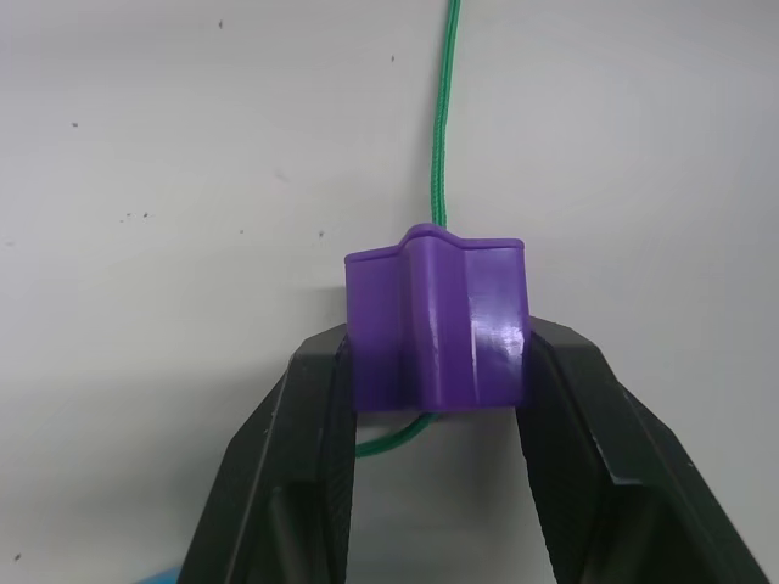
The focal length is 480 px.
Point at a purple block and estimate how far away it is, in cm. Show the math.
Position in the image: (436, 301)
Endpoints: (435, 226), (440, 410)
Apparent size = sqrt((440 - 435)^2 + (410 - 226)^2) = 184 px
True size: about 3.0 cm
Distance from the camera = focal length * true size / apparent size = 480 * 3.0 / 184 = 7.8 cm
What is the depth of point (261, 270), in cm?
11.0
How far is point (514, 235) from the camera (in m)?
0.108
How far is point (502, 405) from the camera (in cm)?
7.9
